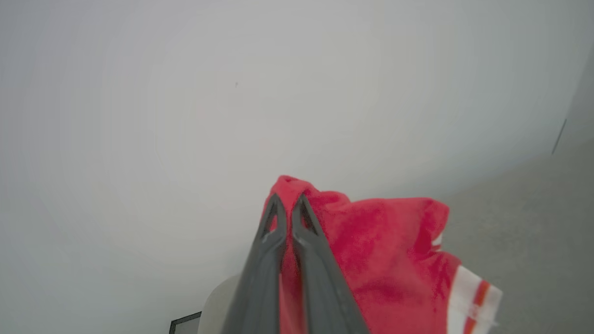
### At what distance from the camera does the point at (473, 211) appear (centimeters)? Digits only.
48.5

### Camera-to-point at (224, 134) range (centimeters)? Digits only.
46.1

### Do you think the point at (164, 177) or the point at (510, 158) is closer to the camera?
point at (164, 177)

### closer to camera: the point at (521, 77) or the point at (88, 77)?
point at (88, 77)

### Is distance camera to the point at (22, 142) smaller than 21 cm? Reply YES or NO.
NO

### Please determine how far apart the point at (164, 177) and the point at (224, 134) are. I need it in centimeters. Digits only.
14.6

